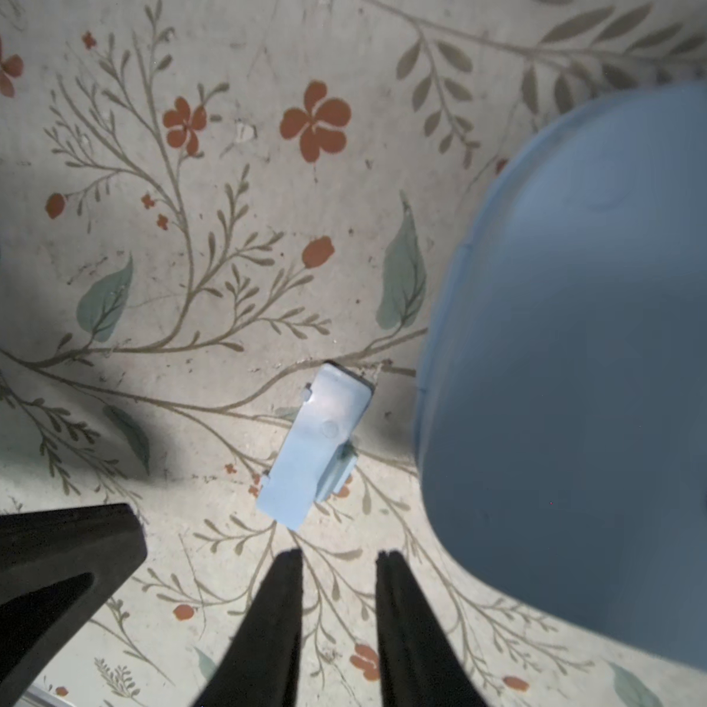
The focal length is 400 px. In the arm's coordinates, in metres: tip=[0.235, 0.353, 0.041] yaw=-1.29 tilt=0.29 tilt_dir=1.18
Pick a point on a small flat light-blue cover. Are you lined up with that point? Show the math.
Small flat light-blue cover: pixel (314, 447)
Going straight down, the gripper lands at: (370, 483)
Offset right in the image: about -0.019 m
Offset up in the image: about 0.010 m
Image right, in the arm's axes = (cos(yaw), sin(yaw)) = (cos(-1.29), sin(-1.29)) = (0.277, -0.961)
Image up, in the arm's axes = (-sin(yaw), cos(yaw)) = (0.961, 0.277)
Move = offset right * image right + offset up * image up = -0.019 * (0.277, -0.961) + 0.010 * (0.961, 0.277) = (0.004, 0.021) m
New position = tip + move = (0.235, 0.353) + (0.004, 0.021) = (0.239, 0.374) m
Distance to move = sqrt(0.004^2 + 0.021^2) = 0.021 m
Lined up (within 0.02 m)? 0.021 >= 0.02, so no
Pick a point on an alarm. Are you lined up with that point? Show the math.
Alarm: pixel (620, 367)
Going straight down, the gripper lands at: (370, 483)
Offset right in the image: about 0.047 m
Offset up in the image: about 0.054 m
Image right, in the arm's axes = (cos(yaw), sin(yaw)) = (cos(-1.29), sin(-1.29)) = (0.277, -0.961)
Image up, in the arm's axes = (-sin(yaw), cos(yaw)) = (0.961, 0.277)
Move = offset right * image right + offset up * image up = 0.047 * (0.277, -0.961) + 0.054 * (0.961, 0.277) = (0.065, -0.030) m
New position = tip + move = (0.235, 0.353) + (0.065, -0.030) = (0.300, 0.323) m
Distance to move = sqrt(0.065^2 + (-0.030)^2) = 0.072 m
Lined up (within 0.02 m)? 0.072 >= 0.02, so no
